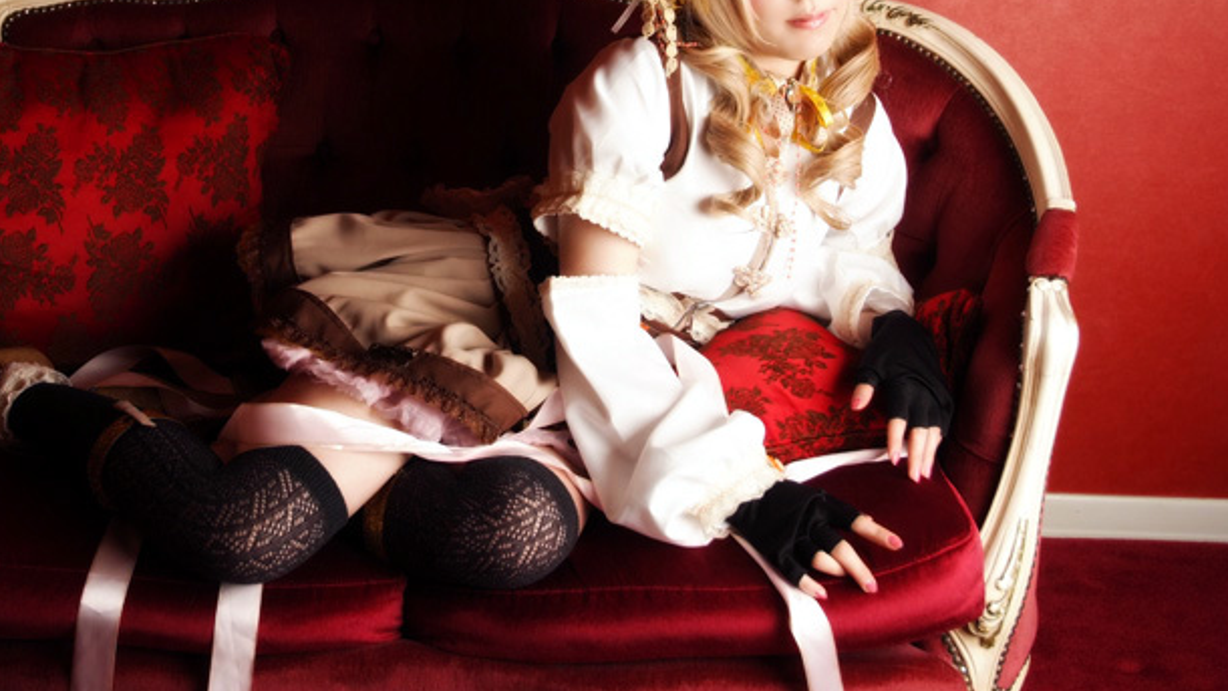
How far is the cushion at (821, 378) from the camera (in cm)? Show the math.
Edges: (705, 356), (981, 304)
Real size: about 32.1 cm
Size in the image = sqrt((981 - 705)^2 + (356 - 304)^2) = 281 px
Focal length: about 1700 px
Distance from the camera = focal length * real size / size in the image = 1700 * 32.1 / 281 = 194.2 cm
